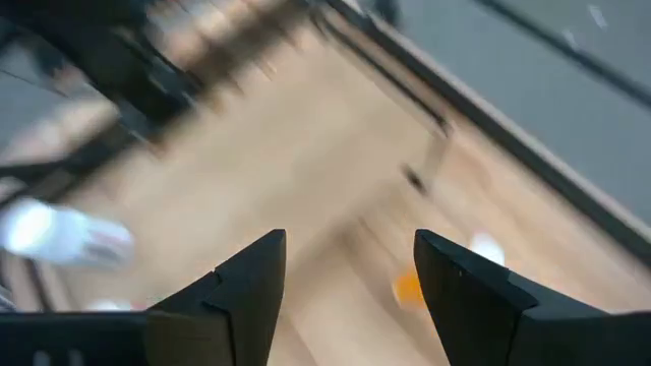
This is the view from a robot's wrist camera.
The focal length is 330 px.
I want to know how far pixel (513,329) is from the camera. ~60 millimeters.
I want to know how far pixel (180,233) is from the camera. ~349 millimeters.
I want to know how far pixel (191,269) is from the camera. ~333 millimeters.
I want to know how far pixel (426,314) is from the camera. ~419 millimeters.
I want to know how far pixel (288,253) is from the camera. ~324 millimeters.
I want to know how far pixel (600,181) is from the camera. ~1219 millimeters.
